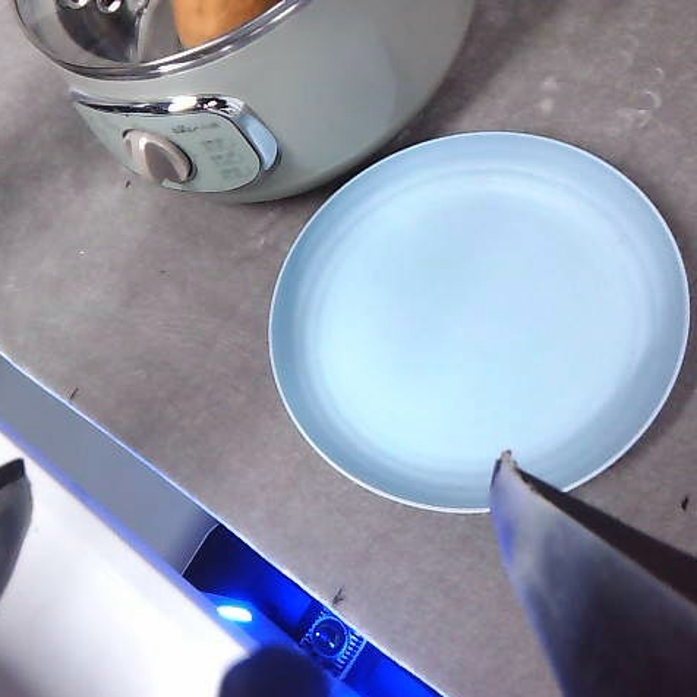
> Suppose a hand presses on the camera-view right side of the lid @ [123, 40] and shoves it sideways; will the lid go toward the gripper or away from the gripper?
away from the gripper
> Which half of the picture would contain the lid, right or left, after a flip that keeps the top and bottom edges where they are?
right
